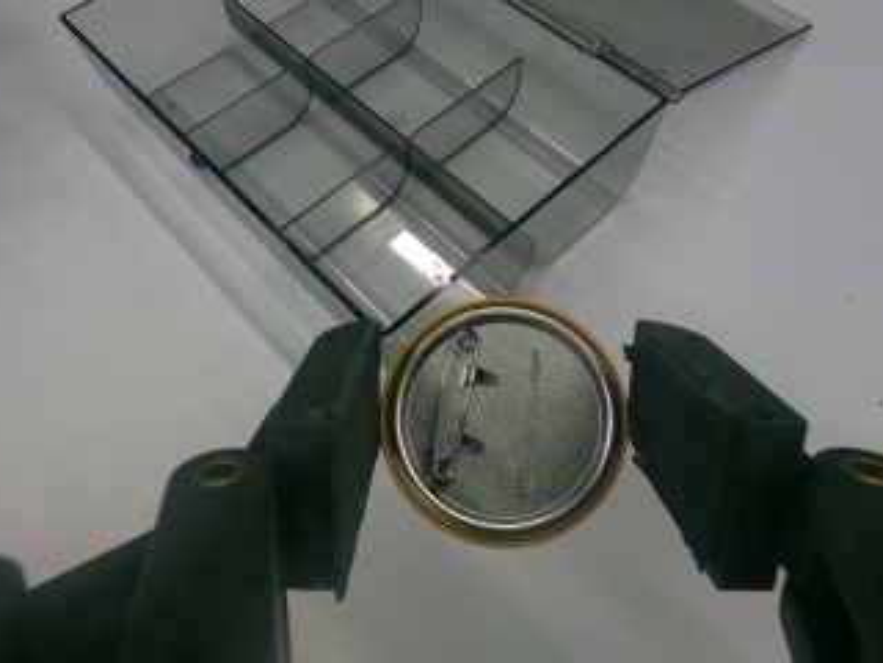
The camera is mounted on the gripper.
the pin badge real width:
4 cm
